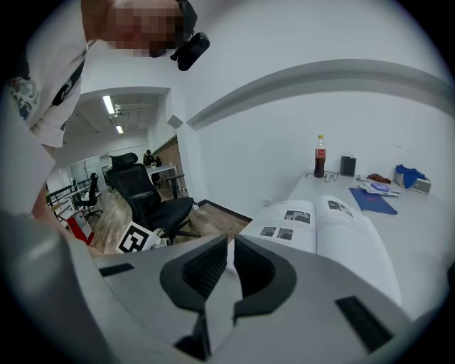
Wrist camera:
I'd like the distance from the camera to the spot at (282, 152).
(A) 167 cm (B) 86 cm
B
Report the depth value at the spot at (172, 108).
(A) 83 cm (B) 139 cm
B
nearer the camera? the spot at (239, 143) or the spot at (286, 156)
(A) the spot at (239, 143) (B) the spot at (286, 156)
B
